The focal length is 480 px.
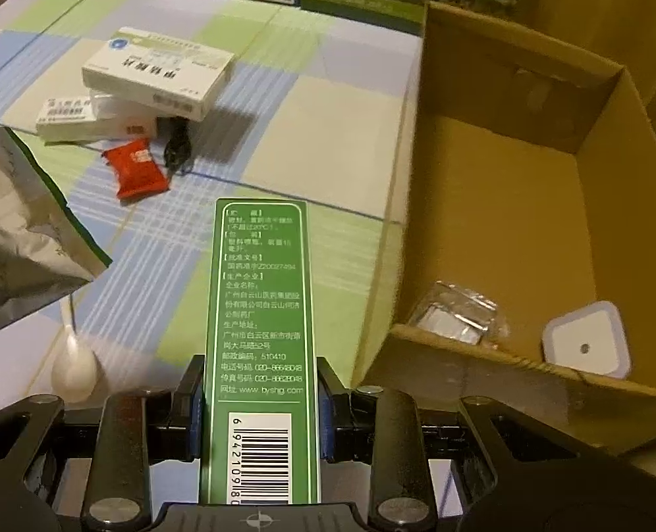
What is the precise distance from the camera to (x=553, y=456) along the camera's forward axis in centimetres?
7.2

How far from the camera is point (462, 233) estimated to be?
1.381 ft

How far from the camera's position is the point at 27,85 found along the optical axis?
468 mm

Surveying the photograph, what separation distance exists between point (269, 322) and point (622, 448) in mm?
306

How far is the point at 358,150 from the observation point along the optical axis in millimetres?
461

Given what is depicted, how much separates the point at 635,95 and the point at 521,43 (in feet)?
0.392

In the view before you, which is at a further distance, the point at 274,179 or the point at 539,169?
the point at 539,169

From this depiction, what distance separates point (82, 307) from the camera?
33.9 centimetres

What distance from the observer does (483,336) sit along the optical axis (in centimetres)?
32.7

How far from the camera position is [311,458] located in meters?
0.105

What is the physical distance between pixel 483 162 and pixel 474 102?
65mm

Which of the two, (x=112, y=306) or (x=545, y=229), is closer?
(x=112, y=306)

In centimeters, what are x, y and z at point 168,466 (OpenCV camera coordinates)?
(-9.7, 12.8, 28.1)

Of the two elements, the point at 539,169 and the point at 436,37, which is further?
the point at 539,169

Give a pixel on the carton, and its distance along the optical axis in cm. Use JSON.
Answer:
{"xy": [523, 204], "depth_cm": 45.0}

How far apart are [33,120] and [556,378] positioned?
522mm

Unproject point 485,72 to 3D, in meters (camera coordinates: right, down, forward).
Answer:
(0.160, -0.187, 0.442)

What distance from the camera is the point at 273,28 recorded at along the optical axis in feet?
1.845
